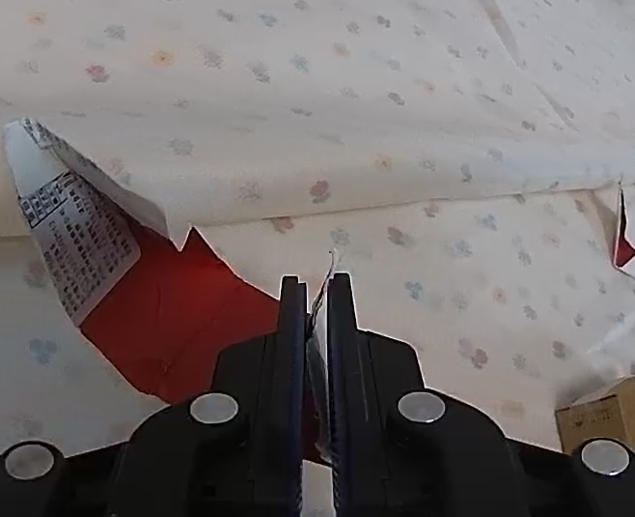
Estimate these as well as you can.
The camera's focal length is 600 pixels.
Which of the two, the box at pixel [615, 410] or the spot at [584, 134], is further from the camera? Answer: The spot at [584, 134] is the more distant one.
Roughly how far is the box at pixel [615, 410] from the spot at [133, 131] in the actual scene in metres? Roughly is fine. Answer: About 0.19 meters apart.
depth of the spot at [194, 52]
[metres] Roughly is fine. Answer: Looks like 0.20 meters.
